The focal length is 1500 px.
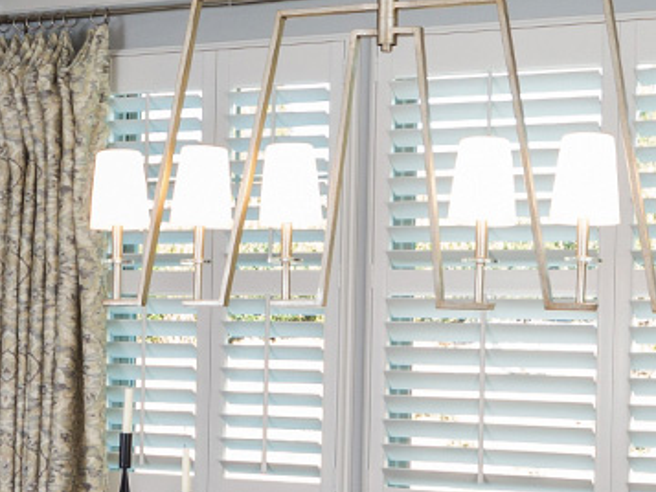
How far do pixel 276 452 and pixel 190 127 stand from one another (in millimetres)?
1005

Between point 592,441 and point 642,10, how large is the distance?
1.13 meters

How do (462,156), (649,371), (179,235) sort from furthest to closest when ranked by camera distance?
(179,235)
(649,371)
(462,156)

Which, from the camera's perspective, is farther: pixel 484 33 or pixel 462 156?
pixel 484 33

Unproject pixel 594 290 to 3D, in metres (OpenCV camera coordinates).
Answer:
(0.70, 0.12, 3.93)

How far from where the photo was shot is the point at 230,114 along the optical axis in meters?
4.42

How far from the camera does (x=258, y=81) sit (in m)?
4.37

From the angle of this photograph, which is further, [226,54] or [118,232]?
[226,54]

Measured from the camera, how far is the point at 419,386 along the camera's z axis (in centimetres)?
408

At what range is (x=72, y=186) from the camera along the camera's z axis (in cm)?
454

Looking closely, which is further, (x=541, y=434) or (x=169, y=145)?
(x=541, y=434)

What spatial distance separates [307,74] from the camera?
4320 millimetres

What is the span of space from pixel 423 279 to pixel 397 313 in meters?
0.13

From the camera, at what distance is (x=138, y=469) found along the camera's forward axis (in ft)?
14.9

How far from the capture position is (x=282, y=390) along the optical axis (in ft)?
14.1

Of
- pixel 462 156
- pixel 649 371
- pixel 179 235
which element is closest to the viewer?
pixel 462 156

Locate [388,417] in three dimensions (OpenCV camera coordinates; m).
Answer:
(0.17, 0.47, 4.13)

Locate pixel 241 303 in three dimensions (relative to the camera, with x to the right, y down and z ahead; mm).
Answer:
(-246, 167, 4361)

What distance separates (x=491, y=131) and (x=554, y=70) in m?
0.23

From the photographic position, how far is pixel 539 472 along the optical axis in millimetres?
3929

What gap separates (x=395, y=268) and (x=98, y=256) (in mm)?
942

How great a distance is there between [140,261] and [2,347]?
1.65ft

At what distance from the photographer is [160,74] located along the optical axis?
456 cm
